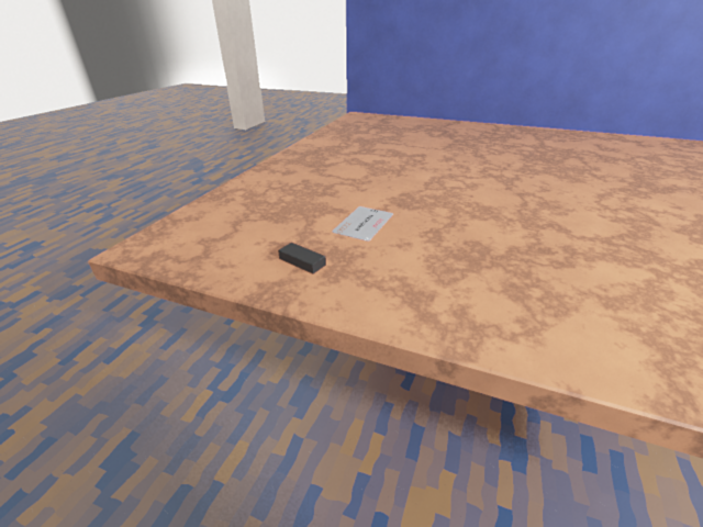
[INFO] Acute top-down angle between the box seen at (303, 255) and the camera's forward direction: 54°
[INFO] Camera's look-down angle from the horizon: 34°
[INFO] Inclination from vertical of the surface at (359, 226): 90°
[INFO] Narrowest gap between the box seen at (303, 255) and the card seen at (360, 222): 6.4 cm
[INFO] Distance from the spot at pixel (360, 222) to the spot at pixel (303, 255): 12.3 cm
